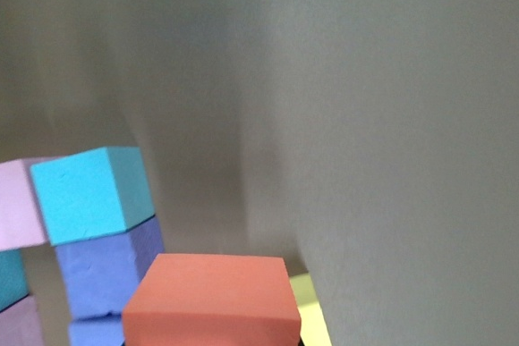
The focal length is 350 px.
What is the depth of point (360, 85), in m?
0.266
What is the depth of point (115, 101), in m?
0.288
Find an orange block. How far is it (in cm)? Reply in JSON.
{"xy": [212, 320], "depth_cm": 11.6}
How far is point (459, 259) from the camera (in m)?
0.278
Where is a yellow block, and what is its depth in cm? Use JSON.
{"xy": [315, 337], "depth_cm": 27.5}
